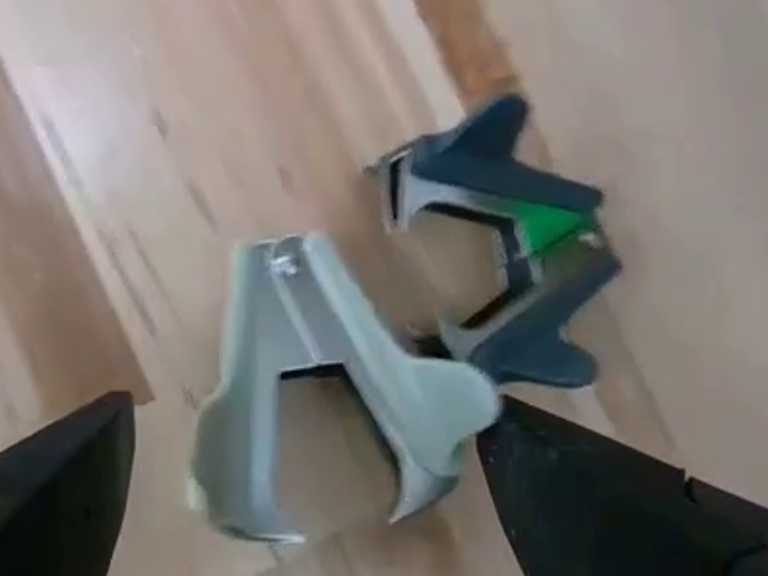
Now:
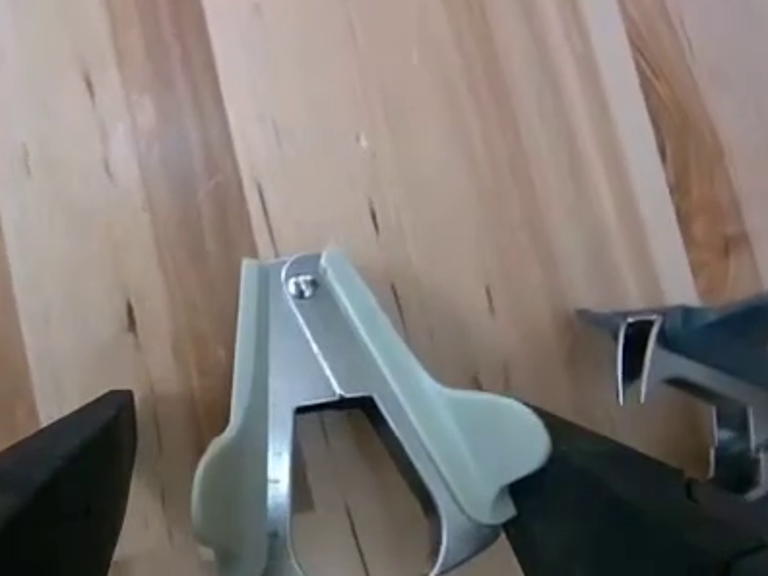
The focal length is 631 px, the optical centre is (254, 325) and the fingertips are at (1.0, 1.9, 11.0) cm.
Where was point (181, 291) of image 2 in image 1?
out of view
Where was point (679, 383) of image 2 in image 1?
[441, 207]
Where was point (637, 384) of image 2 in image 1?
[398, 214]
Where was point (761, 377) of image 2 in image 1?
[519, 192]
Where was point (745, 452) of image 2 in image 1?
[521, 260]
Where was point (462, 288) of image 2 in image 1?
[256, 170]
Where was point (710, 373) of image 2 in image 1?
[470, 194]
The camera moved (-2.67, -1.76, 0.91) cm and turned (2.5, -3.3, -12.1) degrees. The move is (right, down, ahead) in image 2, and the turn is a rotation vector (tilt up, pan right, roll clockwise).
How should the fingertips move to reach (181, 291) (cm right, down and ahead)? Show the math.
Match in image 1: out of view, so can't triangulate
Estimated depth ≈ 11.7 cm
Right of the camera = (x - centre x) × depth / focal length = (181 - 254) × 11.7 / 631 = -1.4 cm
Down from the camera = (y - centre y) × depth / focal length = (291 - 325) × 11.7 / 631 = -0.6 cm
From the fingertips = (right, down, depth) - fingertips = (-1.4, -0.6, 11.7) - (1.0, 1.9, 11.0) = (-2.4, -2.5, 0.7) cm
Between the fingers? no
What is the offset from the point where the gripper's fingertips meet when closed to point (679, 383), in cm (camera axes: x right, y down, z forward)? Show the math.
Match in image 1: (441, 207)
Lens distortion: small
Without the rotation = (441, 207) rotated by (-2.5, 3.3, 12.1) degrees = (498, 279)
Disparity in x = 498 - 679 = -181 px
Pixels from centre = 498 - 254 = 244 px
Depth = (focal length × move right - pixels from centre × move ahead) / disparity = (631 × (-2.67) - 244 × 0.91) / (-181) = (-1684.77 - 222.04) / (-181) = -1906.81 / (-181) = 10.5 cm
Right of the camera = (x - centre x) × depth / focal length = (679 - 254) × 10.5 / 631 = 7.1 cm
Down from the camera = (y - centre y) × depth / focal length = (383 - 325) × 10.5 / 631 = 1.0 cm
From the fingertips = (right, down, depth) - fingertips = (7.1, 1.0, 10.5) - (1.0, 1.9, 11.0) = (6.1, -0.9, -0.5) cm
Between the fingers? no
